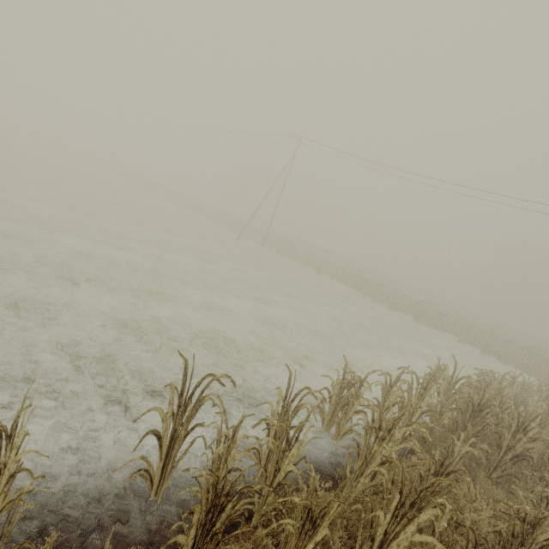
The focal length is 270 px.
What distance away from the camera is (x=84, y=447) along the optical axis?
12.7ft

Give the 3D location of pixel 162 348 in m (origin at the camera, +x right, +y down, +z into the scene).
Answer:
(-2.85, 1.89, 6.98)

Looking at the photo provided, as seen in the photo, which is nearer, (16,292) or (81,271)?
(16,292)

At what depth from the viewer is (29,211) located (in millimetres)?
13289

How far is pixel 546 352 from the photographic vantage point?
21016 mm

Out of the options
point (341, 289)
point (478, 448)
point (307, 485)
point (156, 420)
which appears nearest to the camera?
point (307, 485)

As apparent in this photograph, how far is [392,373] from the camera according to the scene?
11.2m

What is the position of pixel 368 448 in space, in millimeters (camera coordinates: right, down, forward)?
(1432, 2647, 4184)

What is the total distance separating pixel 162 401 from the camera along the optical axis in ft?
17.2

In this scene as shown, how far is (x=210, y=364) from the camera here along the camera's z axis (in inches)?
279

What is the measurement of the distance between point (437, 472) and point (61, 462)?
17.2 ft

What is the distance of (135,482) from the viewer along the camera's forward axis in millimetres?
3619

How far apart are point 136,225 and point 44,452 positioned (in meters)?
18.5

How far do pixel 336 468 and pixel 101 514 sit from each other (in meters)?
3.71

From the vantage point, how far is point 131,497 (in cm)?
342

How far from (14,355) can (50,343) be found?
0.65 m

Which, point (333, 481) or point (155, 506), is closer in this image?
point (155, 506)

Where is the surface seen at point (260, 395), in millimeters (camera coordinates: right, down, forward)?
(-336, 2864, 6523)

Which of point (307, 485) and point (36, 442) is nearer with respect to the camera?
point (36, 442)

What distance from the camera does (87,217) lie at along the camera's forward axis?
16422 millimetres

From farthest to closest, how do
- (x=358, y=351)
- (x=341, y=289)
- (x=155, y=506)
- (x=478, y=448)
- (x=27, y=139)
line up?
(x=27, y=139) > (x=341, y=289) > (x=358, y=351) > (x=478, y=448) > (x=155, y=506)

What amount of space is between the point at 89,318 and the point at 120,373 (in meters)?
2.29
